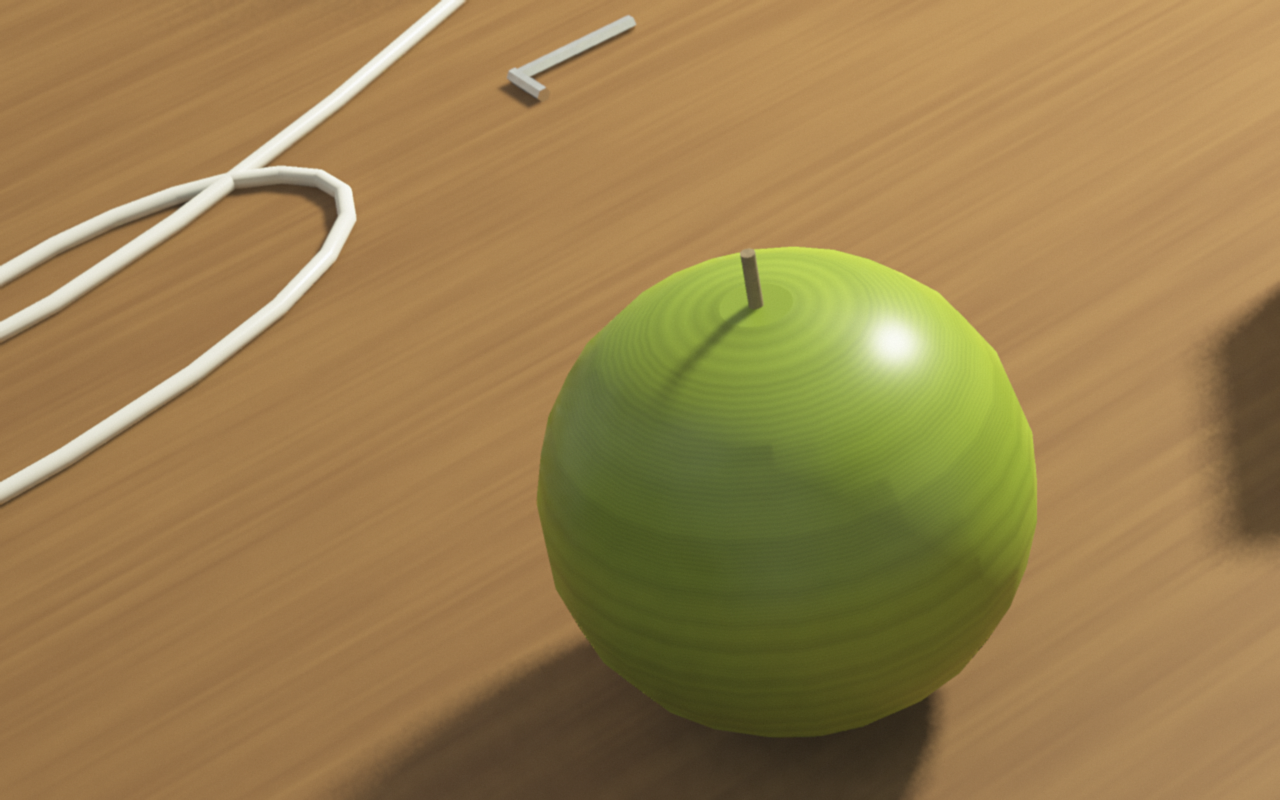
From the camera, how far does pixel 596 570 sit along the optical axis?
498 mm

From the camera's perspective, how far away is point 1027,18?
27.97 inches

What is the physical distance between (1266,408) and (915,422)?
0.397 ft

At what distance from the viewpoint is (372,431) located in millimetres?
621

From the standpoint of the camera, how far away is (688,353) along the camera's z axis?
1.621 feet

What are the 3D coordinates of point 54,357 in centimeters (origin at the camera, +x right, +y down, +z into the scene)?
(-12.5, -0.9, 66.1)

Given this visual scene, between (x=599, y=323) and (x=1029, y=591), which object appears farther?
(x=599, y=323)

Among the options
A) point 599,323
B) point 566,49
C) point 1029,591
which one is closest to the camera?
point 1029,591

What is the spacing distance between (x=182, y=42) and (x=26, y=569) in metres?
0.203

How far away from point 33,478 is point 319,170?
11.4cm

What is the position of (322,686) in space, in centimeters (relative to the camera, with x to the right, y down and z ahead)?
(-5.8, 5.2, 56.0)

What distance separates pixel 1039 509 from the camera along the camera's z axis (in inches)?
22.39

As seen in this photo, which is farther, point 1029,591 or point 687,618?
point 1029,591

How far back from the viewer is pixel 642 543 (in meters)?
0.489

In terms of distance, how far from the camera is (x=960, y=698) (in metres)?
0.531

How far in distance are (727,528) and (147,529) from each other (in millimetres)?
167

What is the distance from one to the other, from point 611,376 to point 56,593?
149 mm

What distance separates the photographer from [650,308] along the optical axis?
509 millimetres

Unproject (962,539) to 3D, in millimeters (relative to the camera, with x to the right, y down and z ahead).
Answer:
(51, 22, 490)

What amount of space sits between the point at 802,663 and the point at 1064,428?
0.118m

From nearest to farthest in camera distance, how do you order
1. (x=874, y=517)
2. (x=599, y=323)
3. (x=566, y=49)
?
(x=874, y=517) < (x=599, y=323) < (x=566, y=49)

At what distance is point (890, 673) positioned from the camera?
1.625 ft

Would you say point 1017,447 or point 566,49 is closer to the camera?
point 1017,447
